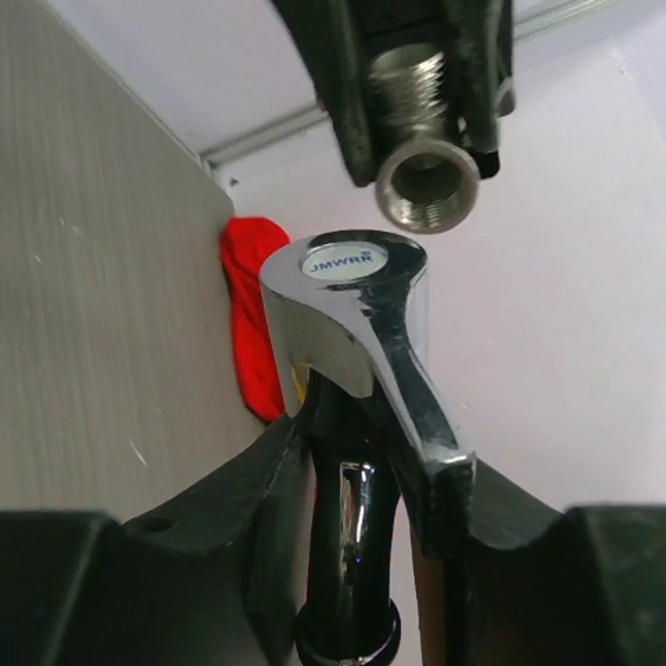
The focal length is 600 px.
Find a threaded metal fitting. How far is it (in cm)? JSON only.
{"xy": [428, 174], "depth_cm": 14.7}
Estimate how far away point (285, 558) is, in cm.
9.1
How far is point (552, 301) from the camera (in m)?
0.765
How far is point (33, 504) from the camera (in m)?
0.346
